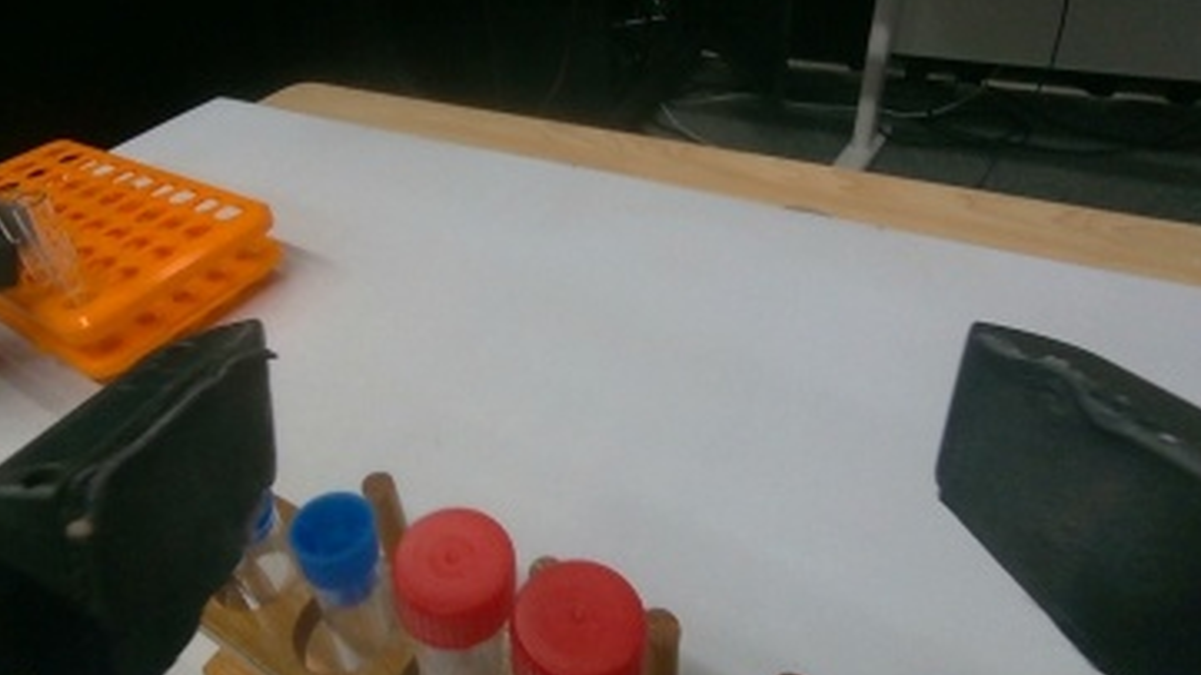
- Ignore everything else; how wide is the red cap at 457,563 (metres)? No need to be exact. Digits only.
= 0.02
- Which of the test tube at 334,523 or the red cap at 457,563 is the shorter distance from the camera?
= red cap
